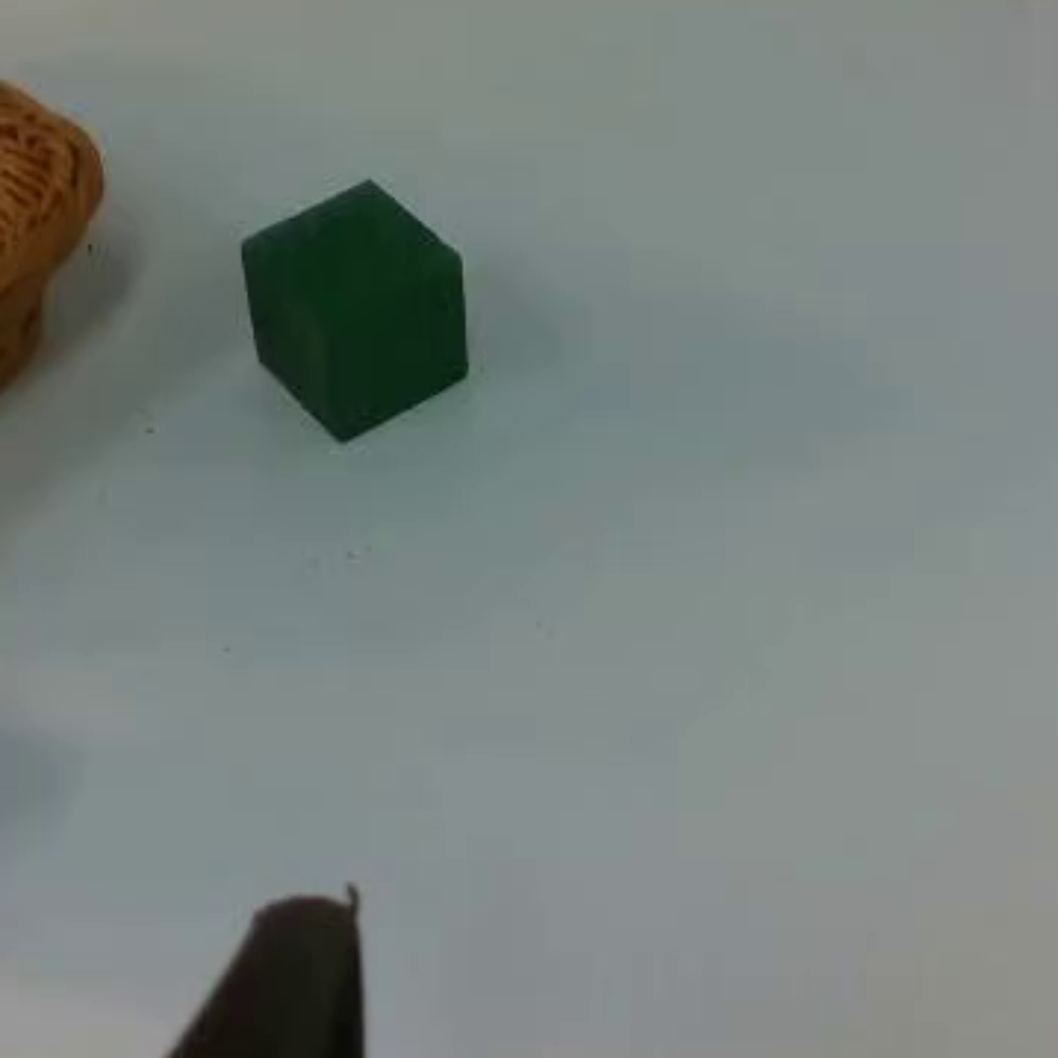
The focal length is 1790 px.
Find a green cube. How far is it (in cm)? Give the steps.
Pixel: (355, 287)
Opposite edges: (311, 210), (408, 406)
Size in pixels = sqrt((408 - 311)^2 + (406 - 210)^2) = 219 px
True size ≈ 6.5 cm
Distance = focal length * true size / size in pixels = 1790 * 6.5 / 219 = 53.1 cm
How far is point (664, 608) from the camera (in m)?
0.50
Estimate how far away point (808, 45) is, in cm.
66.8
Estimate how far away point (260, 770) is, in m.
0.47
